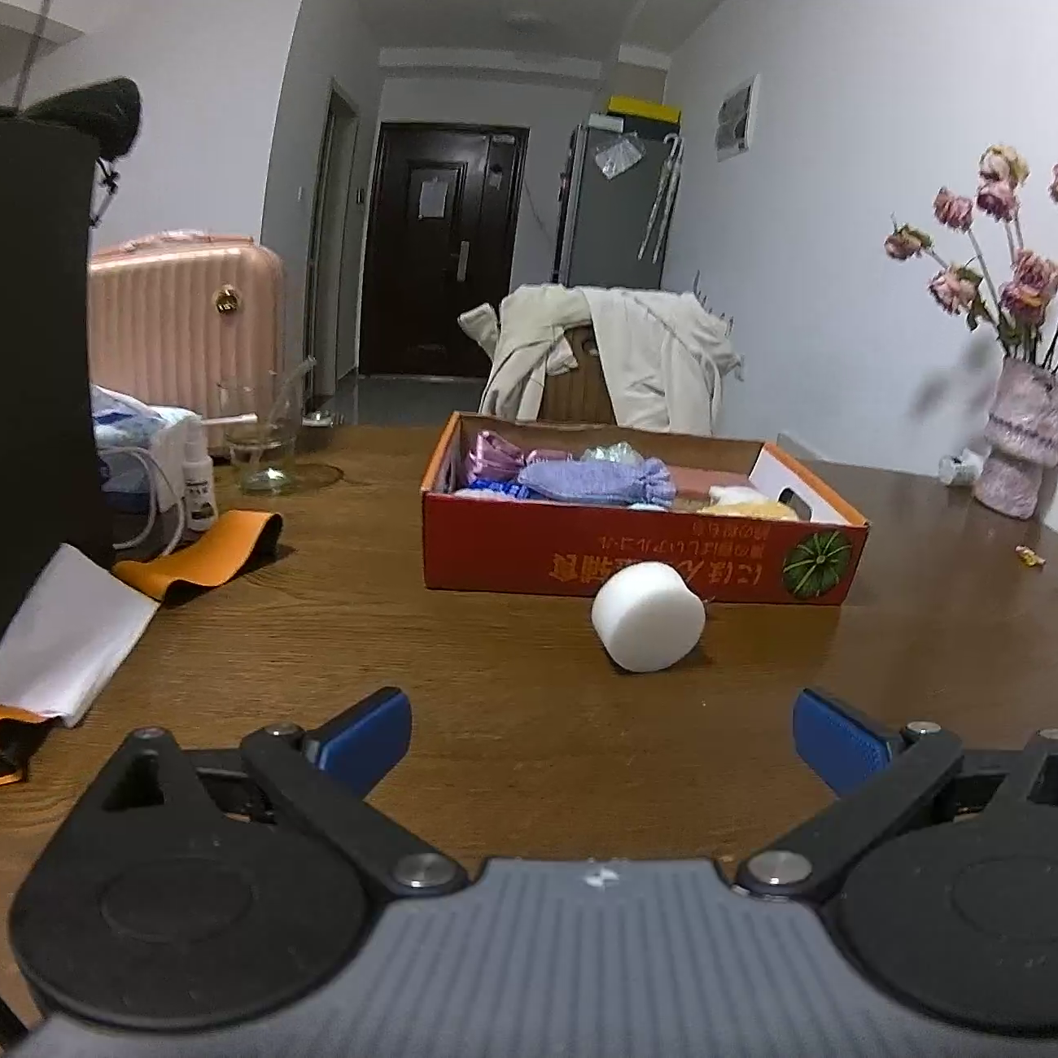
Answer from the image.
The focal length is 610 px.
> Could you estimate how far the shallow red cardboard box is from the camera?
About 15.8 in from the camera.
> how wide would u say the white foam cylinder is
That'd be about 2.3 in.
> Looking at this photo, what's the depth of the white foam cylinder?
Approximately 13.2 in.
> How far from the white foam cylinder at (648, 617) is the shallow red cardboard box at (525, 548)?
About 4.3 in.
